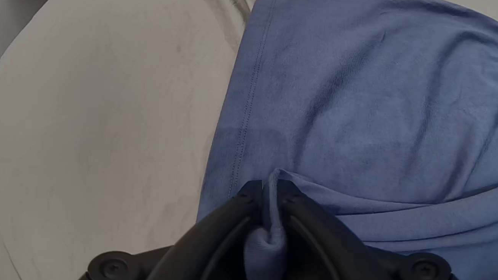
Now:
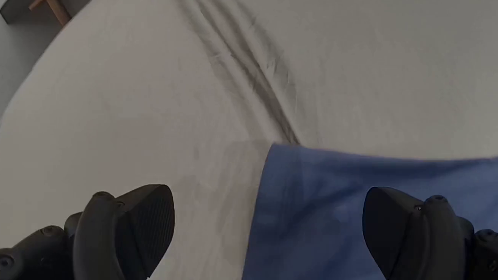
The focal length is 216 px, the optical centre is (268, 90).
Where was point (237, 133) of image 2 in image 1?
[215, 33]
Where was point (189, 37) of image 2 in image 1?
out of view
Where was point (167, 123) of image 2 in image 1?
[157, 30]
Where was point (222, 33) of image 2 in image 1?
out of view
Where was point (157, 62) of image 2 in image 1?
out of view
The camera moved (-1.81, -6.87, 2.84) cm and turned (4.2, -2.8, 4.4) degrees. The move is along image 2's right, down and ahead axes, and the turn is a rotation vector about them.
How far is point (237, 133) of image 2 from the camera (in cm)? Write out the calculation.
Match in image 1: (215, 33)
Lens distortion: small
Without the rotation = (215, 33) rotated by (-4.2, 2.8, -4.4) degrees = (223, 54)
Parallax in y = 54 − 133 = -79 px
Pixels from centre = 54 − 90 = -36 px
Depth = (focal length × move down − pixels from centre × move ahead) ÷ parallax = (216 × (-6.87) − (-36) × 2.84) ÷ (-79) = (-1483.92 − (-102.24)) ÷ (-79) = -1381.68 ÷ (-79) = 17.5 cm
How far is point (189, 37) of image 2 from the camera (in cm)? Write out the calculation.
Match in image 1: out of view, so can't triangulate
Estimated depth ≈ 25.7 cm
